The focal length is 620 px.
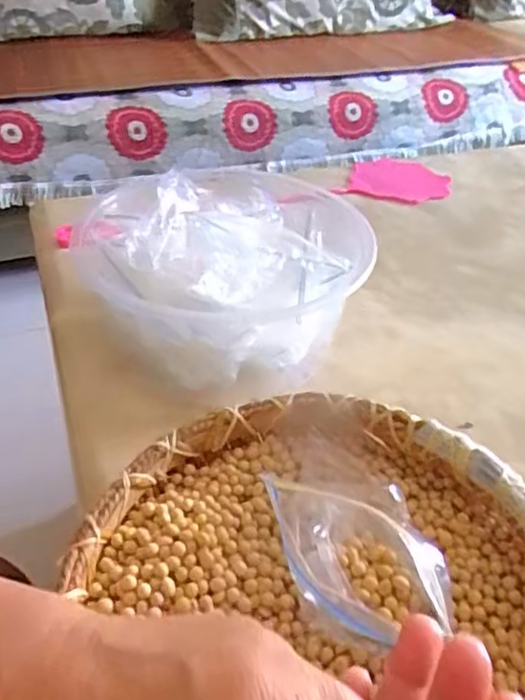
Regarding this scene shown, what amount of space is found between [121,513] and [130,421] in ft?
0.439

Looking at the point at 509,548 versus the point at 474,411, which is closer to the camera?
the point at 509,548

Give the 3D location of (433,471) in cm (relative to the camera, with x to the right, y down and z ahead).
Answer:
(10.3, 7.3, 38.2)

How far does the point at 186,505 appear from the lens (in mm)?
348

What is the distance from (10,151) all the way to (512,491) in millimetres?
1161

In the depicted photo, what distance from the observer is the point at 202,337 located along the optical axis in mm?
440

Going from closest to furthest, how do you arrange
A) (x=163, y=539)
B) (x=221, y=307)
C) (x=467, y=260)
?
(x=163, y=539), (x=221, y=307), (x=467, y=260)

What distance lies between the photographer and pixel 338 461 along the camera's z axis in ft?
1.252

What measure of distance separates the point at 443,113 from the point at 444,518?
1.287m

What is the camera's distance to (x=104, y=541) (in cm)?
33.0

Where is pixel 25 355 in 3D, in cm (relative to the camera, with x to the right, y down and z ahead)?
(-51.5, 1.0, 135.4)

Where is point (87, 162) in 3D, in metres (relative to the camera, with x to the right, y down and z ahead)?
(-0.349, -0.375, 1.222)

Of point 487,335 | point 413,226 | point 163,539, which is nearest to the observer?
point 163,539

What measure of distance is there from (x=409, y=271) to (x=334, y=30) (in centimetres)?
126.3

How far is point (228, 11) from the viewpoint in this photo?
1.553 meters

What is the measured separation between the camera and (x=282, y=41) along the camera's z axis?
1623 mm

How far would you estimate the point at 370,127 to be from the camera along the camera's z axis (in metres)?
1.371

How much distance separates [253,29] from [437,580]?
5.240ft

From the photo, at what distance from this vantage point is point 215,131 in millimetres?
1304

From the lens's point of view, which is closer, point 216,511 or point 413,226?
point 216,511

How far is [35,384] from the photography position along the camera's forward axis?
137.4cm

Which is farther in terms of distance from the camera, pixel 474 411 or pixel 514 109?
pixel 514 109

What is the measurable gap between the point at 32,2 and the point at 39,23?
61mm
